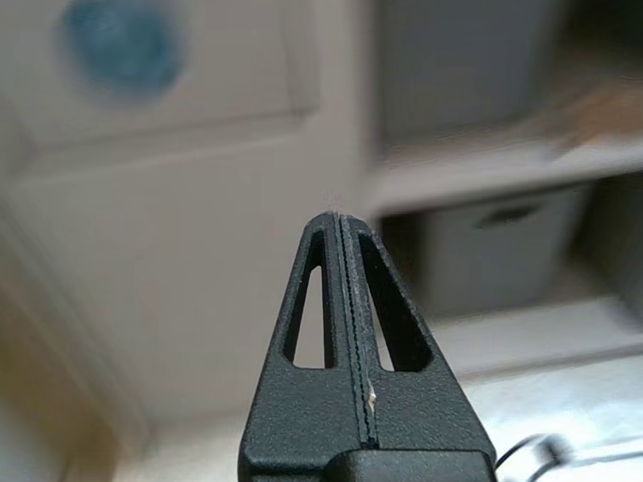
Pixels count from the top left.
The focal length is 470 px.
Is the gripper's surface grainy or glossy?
Grainy

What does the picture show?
A closed gripper points toward a blurry pale door with a round blue object on it, beside shelves holding grey storage boxes.

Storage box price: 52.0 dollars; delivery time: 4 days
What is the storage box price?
The storage box price is 52.0 dollars.

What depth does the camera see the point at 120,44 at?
about 0.410 m

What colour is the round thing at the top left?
Blue

